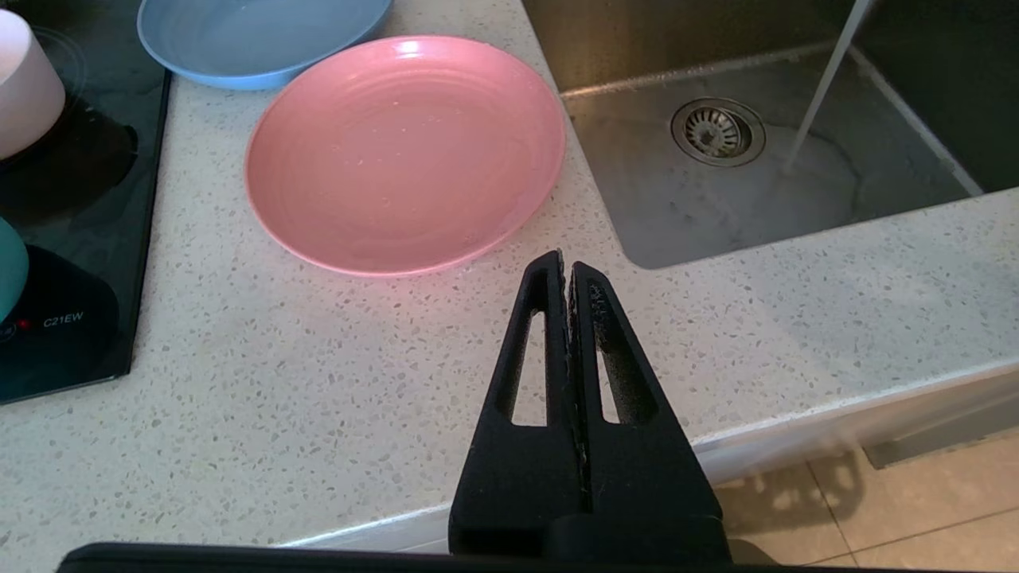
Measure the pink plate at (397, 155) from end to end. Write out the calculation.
Actual size ≈ 20.6 cm
Edges: (246, 162), (564, 149)
Size in the image = √((564 − 246)² + (162 − 149)²) = 318 px
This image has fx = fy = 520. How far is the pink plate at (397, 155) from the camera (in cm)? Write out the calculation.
Distance from the camera = focal length × actual size ÷ size in the image = 520 × 20.6 ÷ 318 = 33.7 cm
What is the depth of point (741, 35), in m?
0.668
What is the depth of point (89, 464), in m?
0.267
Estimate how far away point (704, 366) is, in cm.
27.7
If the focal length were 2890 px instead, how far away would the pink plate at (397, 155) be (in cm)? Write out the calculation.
Distance from the camera = focal length × actual size ÷ size in the image = 2890 × 20.6 ÷ 318 = 187.2 cm
